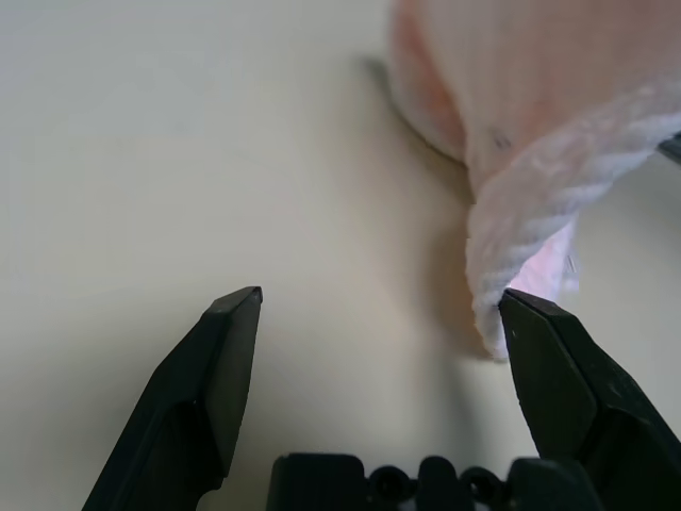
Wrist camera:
The z-distance from the camera to the surface at (314, 131) is 22 centimeters.
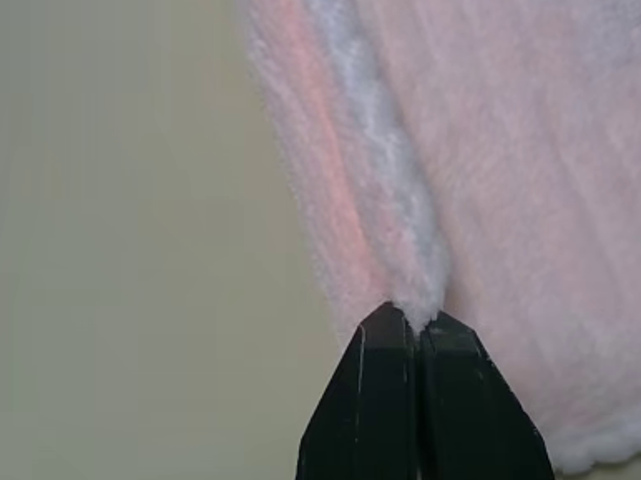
The z-distance from the camera to the surface at (414, 30) is 17 centimeters.
